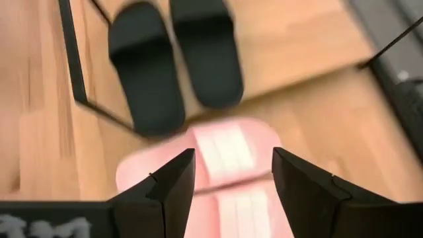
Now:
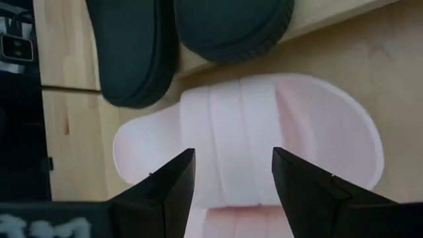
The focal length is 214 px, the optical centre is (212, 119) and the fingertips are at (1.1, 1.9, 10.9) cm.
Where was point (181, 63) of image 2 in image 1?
[185, 112]
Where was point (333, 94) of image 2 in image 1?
[265, 132]
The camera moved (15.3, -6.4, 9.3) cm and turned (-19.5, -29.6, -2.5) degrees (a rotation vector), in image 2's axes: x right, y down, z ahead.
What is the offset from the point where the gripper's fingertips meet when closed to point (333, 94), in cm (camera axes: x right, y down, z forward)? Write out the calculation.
Same point in image 1: (265, 132)
Lens distortion: small
Corrected for the turn = (265, 132) rotated by (19.5, 29.6, 2.5) degrees = (424, 53)
Parallax in x = 424 - 333 = 91 px
Pixels from centre = 424 - 212 = 212 px
Depth = (focal length · move right - pixels from centre · move ahead) / parallax = (214 · 15.3 - 212 · 9.3) / 91 = (3274.2 - 1971.6) / 91 = 1302.6 / 91 = 14.3 cm
Right of the camera = (x - centre x) · depth / focal length = (333 - 212) · 14.3 / 214 = 8.1 cm
Down from the camera = (y - centre y) · depth / focal length = (94 - 119) · 14.3 / 214 = -1.7 cm
From the fingertips = (right, down, depth) - fingertips = (8.1, -1.7, 14.3) - (1.1, 1.9, 10.9) = (7.0, -3.6, 3.4) cm
Between the fingers? no
